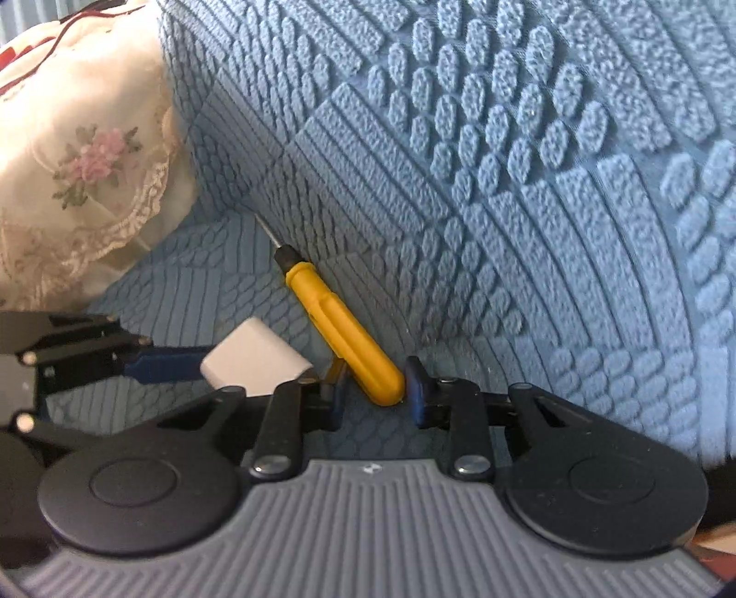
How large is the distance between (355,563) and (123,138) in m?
0.247

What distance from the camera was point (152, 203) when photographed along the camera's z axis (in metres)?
0.198

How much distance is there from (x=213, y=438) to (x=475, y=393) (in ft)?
0.222

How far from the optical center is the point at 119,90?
0.472 feet

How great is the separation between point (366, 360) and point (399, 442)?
46 mm

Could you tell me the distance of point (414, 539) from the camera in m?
0.039

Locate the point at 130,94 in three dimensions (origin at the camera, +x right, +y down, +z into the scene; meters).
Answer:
(-0.159, -0.125, 0.150)

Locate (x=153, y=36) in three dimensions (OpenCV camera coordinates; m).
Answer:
(-0.148, -0.168, 0.142)

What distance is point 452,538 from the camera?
38 mm

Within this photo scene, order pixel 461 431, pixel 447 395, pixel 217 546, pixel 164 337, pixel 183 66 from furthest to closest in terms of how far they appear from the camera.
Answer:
pixel 164 337, pixel 183 66, pixel 447 395, pixel 461 431, pixel 217 546

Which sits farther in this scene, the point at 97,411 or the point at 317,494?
the point at 97,411

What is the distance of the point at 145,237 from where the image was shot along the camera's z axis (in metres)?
0.202

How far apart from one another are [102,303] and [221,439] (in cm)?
20.3

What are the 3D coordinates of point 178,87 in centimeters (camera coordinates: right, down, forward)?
(-12.0, -12.1, 15.5)

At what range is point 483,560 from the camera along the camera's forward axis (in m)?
0.034

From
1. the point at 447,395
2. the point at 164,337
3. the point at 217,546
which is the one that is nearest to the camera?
the point at 217,546

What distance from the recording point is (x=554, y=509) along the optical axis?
40mm

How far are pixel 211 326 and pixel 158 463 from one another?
0.142 metres

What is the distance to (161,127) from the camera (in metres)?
0.177

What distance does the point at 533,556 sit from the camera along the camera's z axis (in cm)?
3.3

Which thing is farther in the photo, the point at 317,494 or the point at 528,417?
the point at 528,417

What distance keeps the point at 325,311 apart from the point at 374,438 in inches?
2.51

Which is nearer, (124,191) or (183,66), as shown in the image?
(183,66)
